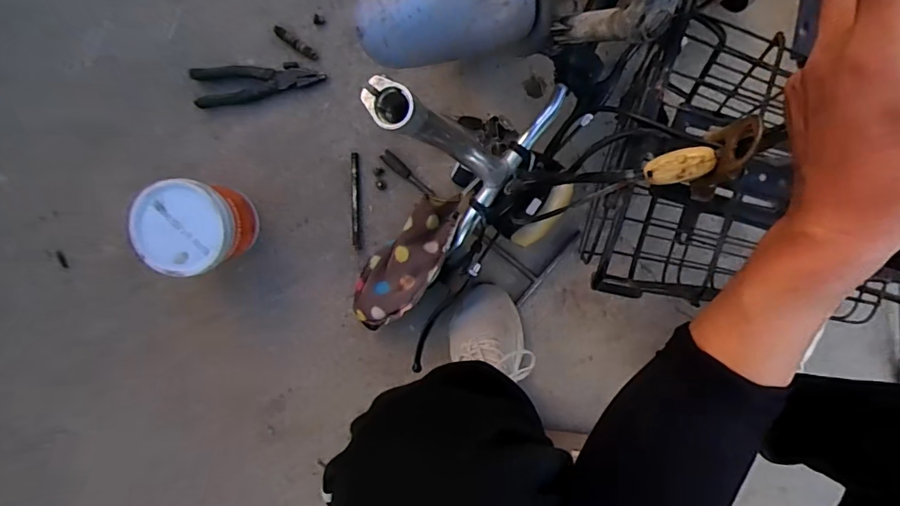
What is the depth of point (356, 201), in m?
0.706
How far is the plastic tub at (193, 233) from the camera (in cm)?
65.8
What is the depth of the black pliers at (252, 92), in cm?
70.0
